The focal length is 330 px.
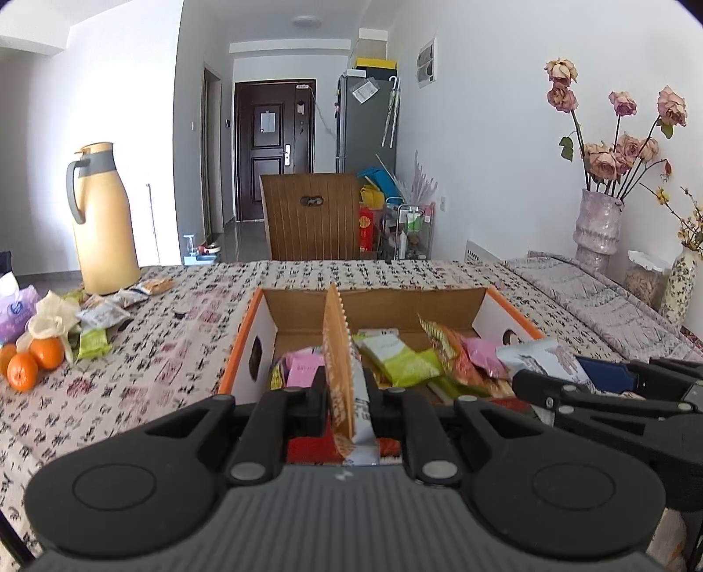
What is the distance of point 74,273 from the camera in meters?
2.48

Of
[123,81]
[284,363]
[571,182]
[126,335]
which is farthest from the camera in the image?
[123,81]

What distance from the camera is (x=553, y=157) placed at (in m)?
0.92

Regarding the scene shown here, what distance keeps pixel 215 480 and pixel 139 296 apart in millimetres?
593

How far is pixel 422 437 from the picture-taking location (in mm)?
72

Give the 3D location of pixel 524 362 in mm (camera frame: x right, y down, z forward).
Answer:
(105, 40, 171)

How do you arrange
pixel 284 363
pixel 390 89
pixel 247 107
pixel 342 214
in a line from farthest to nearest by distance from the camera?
pixel 247 107, pixel 390 89, pixel 342 214, pixel 284 363

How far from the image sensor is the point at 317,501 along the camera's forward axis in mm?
50

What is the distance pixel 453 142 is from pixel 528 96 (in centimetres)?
75.6

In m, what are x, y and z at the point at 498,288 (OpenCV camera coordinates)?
(0.314, -0.012, 0.630)

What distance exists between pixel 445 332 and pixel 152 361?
0.37 meters

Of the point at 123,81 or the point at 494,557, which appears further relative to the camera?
the point at 123,81

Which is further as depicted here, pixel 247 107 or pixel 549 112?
pixel 247 107

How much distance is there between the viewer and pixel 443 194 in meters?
1.92

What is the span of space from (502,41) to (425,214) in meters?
1.26

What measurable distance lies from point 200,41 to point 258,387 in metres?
3.56

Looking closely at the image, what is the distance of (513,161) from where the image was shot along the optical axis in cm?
117.8

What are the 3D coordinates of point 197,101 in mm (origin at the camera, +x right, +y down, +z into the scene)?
(-1489, -1935, 2649)

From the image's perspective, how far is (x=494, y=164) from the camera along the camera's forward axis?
1327 millimetres

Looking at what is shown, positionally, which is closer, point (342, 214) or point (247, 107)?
point (342, 214)

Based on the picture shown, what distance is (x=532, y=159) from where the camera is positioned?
41.27 inches

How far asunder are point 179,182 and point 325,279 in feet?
8.18

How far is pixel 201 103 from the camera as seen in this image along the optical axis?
2.79 meters
